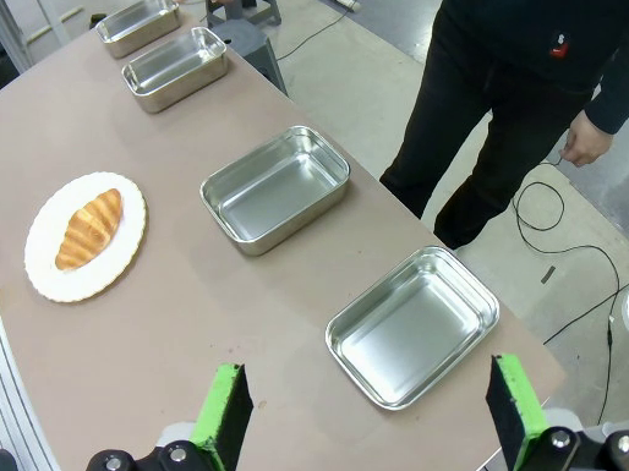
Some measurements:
### Tell me which of the spot at x=203, y=357 and the spot at x=345, y=96 sits nearer to the lens. Use a full sentence.
Measured from the camera, the closer of the spot at x=203, y=357 and the spot at x=345, y=96 is the spot at x=203, y=357.

### Tell me if the spot at x=300, y=38 is beyond 3200 mm from the camera.
no

### distance camera the spot at x=42, y=394
Use a full sentence.
The image puts the spot at x=42, y=394 at a depth of 512 mm.

### Quick one: depth of the spot at x=628, y=70? Use a full sentence.
From where the picture was taken, the spot at x=628, y=70 is about 514 mm away.

### How far is the spot at x=263, y=286 from me, looking through this camera? Use a full sentence.
From the viewpoint of this photo, the spot at x=263, y=286 is 570 mm away.

### What's the as-the-crow-flies distance from the spot at x=263, y=286 to the spot at x=345, y=96? Use a full sentence.
The vector from the spot at x=263, y=286 to the spot at x=345, y=96 has a length of 1625 mm.

